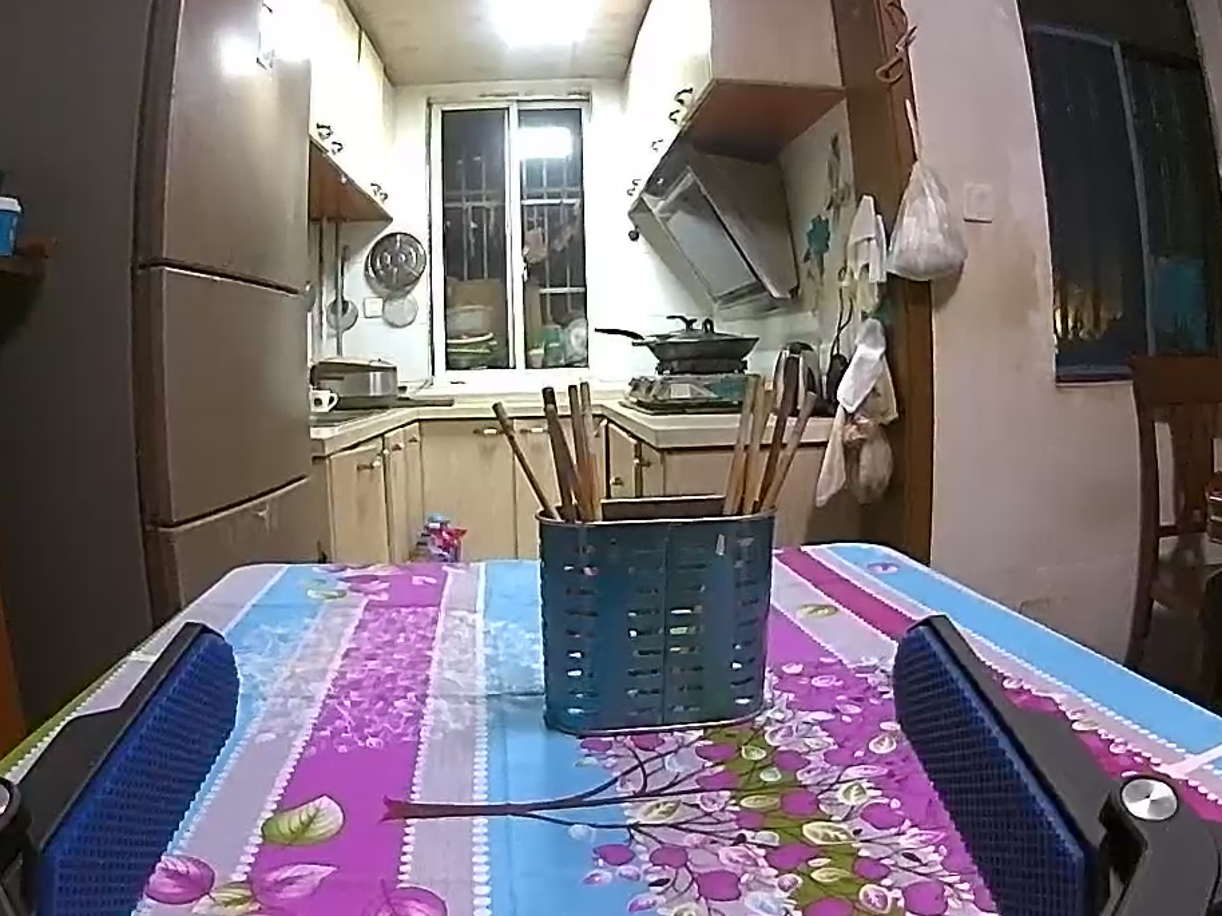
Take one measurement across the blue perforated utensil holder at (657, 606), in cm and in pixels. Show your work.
Physical size ≈ 14.0 cm
Opposite edges: (542, 618), (767, 614)
Size in pixels = √((767 - 542)² + (618 - 614)²) = 225 px
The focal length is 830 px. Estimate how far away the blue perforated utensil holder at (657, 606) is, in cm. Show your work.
Depth = focal length × physical size / size in pixels = 830 × 14.0 / 225 = 51.6 cm
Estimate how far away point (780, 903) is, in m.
0.300
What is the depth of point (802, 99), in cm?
206.4
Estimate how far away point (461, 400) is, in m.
3.575
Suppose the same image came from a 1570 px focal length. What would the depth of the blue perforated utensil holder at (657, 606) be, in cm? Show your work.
Depth = focal length × physical size / size in pixels = 1570 × 14.0 / 225 = 97.7 cm
